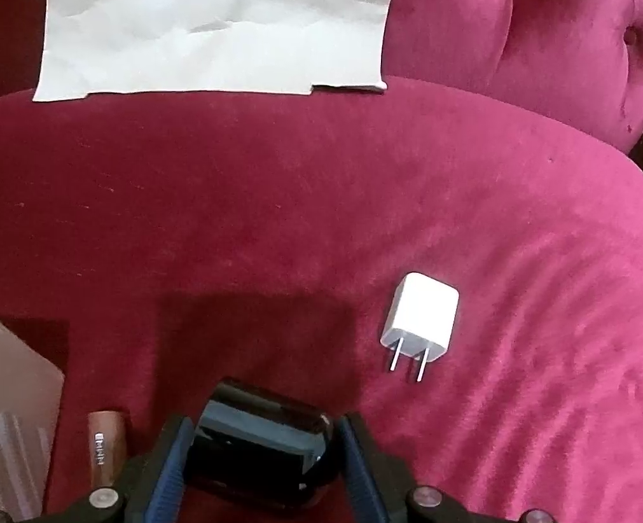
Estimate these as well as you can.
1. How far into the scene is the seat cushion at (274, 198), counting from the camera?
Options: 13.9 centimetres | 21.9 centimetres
21.9 centimetres
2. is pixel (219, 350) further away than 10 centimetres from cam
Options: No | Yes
Yes
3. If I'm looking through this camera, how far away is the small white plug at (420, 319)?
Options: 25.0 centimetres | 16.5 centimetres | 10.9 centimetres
16.5 centimetres
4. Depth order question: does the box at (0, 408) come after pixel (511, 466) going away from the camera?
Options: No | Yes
No
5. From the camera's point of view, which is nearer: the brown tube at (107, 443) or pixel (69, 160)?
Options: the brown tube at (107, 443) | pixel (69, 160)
the brown tube at (107, 443)
